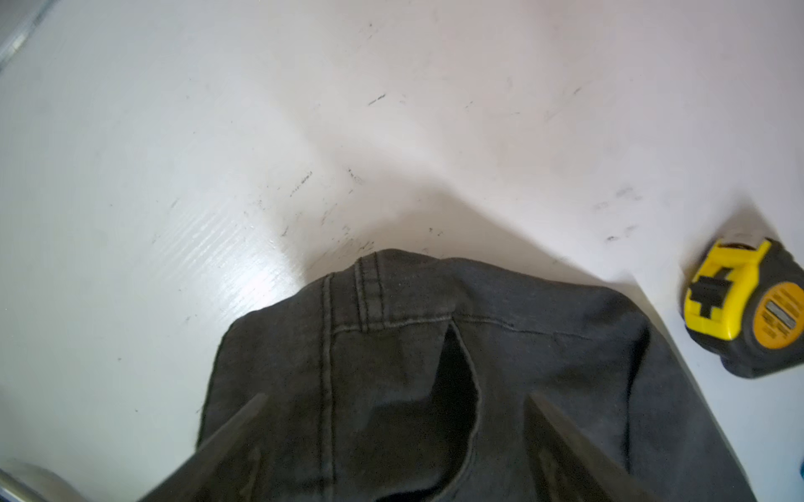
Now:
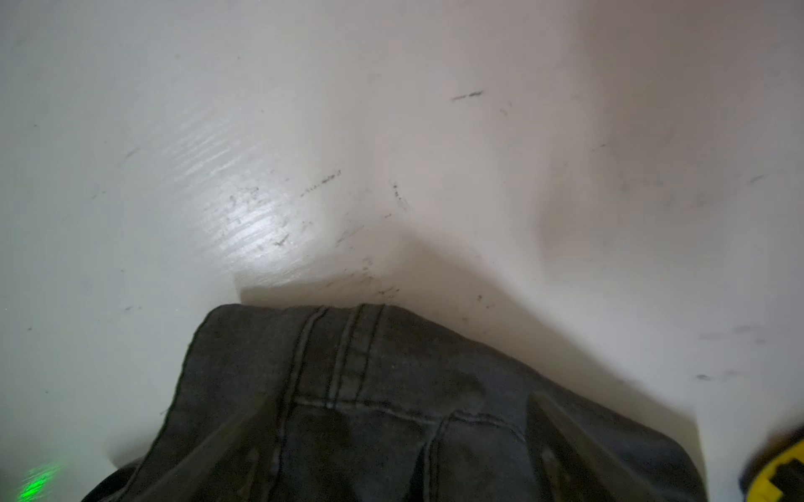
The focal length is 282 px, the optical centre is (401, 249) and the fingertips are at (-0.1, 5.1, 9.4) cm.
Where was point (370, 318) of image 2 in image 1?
[370, 259]
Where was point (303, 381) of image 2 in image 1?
[337, 316]
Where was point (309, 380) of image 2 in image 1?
[342, 313]
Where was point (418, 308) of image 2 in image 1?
[397, 246]
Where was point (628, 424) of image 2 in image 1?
[571, 286]
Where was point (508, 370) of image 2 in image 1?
[477, 268]
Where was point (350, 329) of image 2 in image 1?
[359, 269]
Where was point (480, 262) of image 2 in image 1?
[422, 203]
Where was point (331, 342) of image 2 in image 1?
[348, 284]
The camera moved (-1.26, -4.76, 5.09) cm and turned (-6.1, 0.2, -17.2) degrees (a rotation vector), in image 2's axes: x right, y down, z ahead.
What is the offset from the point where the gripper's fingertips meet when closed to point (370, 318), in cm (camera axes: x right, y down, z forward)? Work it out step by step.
Match in image 1: (370, 259)
Lens distortion: small
With the camera's turn undone = (370, 259) rotated by (6.1, -0.2, 17.2) degrees = (372, 220)
Parallax in y = 220 - 318 = -98 px
Pixels from centre = 220 - 249 = -29 px
Depth = (focal length * move down - pixels from centre * move ahead) / parallax = (282 * (-4.76) - (-29) * 5.09) / (-98) = (-1342.32 - (-147.61)) / (-98) = -1194.71 / (-98) = 12.2 cm
Right of the camera ≈ -1.3 cm
Down from the camera ≈ 2.8 cm
From the fingertips = (right, down, depth) - fingertips = (-1.3, 2.8, 12.2) - (-0.1, 5.1, 9.4) = (-1.2, -2.3, 2.8) cm
Would closing now pinch that exact spot? no
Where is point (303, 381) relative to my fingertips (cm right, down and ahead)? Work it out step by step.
Match in image 1: (337, 316)
Lens distortion: small
With the camera's turn undone = (337, 316) rotated by (6.1, -0.2, 17.2) degrees = (325, 264)
Parallax in y = 264 - 381 = -117 px
Pixels from centre = 264 - 249 = 15 px
Depth = (focal length * move down - pixels from centre * move ahead) / parallax = (282 * (-4.76) - 15 * 5.09) / (-117) = (-1342.32 - 76.35) / (-117) = -1418.67 / (-117) = 12.1 cm
Right of the camera ≈ -4.2 cm
Down from the camera ≈ 5.3 cm
From the fingertips = (right, down, depth) - fingertips = (-4.2, 5.3, 12.1) - (-0.1, 5.1, 9.4) = (-4.1, 0.2, 2.7) cm
Would closing now pinch that exact spot? no
